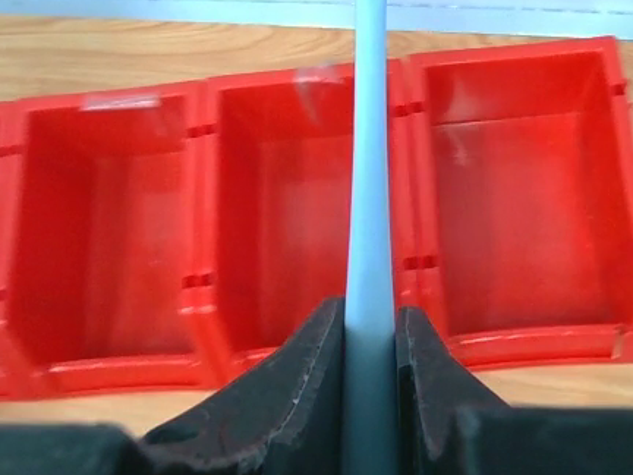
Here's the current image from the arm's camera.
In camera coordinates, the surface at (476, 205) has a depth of 40 centimeters.
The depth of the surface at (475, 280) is 39 centimeters.
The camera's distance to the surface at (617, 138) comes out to 32 centimeters.
